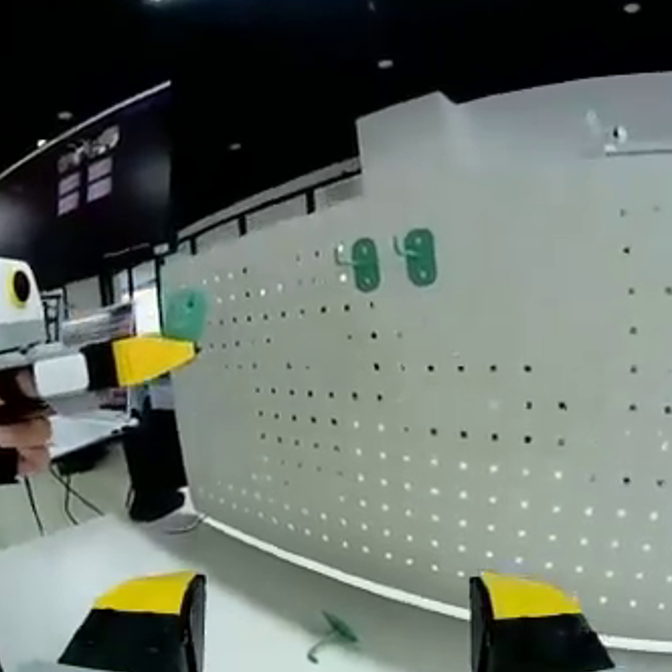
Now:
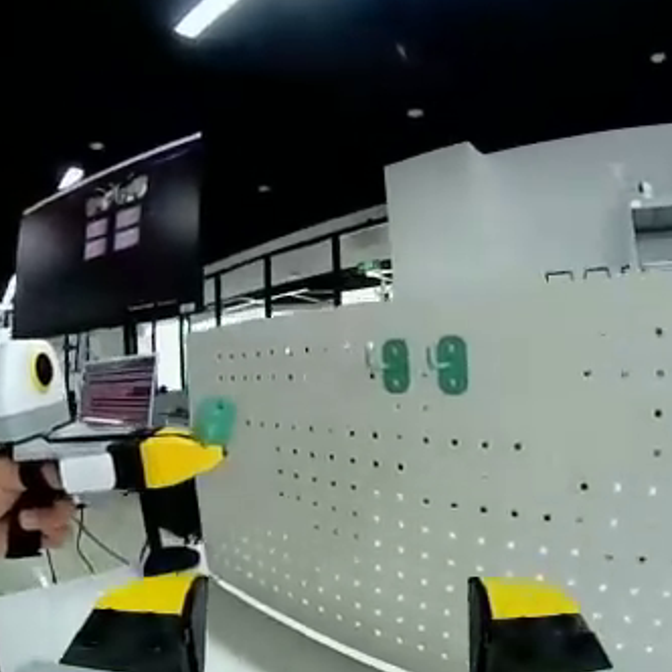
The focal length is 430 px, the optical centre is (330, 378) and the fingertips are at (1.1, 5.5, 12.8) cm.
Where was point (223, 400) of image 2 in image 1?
[194, 297]
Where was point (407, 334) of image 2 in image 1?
[375, 233]
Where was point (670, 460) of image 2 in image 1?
[650, 374]
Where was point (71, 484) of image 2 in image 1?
[46, 388]
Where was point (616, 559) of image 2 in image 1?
[600, 480]
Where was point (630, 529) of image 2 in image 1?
[613, 446]
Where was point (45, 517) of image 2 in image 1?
[21, 433]
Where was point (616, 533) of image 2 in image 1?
[598, 451]
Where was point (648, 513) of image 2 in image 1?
[629, 424]
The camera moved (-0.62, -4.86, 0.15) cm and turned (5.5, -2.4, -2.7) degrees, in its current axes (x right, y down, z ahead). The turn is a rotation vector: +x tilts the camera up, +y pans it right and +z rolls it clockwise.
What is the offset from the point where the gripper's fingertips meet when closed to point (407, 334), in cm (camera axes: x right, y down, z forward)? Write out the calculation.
Same point in image 1: (375, 233)
Lens distortion: too large to triangulate
Depth by eye ~ 34.2 cm
Right of the camera = (x - centre x) * depth / focal length = (407 - 330) * 34.2 / 430 = 6.1 cm
Down from the camera = (y - centre y) * depth / focal length = (334 - 378) * 34.2 / 430 = -3.5 cm
From the fingertips = (right, down, depth) - fingertips = (6.1, -3.5, 34.2) - (1.1, 5.5, 12.8) = (5.0, -9.0, 21.4) cm
Is that point where the fingertips would close? no
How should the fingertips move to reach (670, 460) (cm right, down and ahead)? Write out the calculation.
Same point in image 1: (650, 374)
Lens distortion: too large to triangulate
Depth by eye ~ 21.0 cm
Right of the camera ~ 22.1 cm
Down from the camera ~ 5.3 cm
From the fingertips = (right, down, depth) - fingertips = (22.1, 5.3, 21.0) - (1.1, 5.5, 12.8) = (21.0, -0.2, 8.2) cm
Is that point where the fingertips would close? no
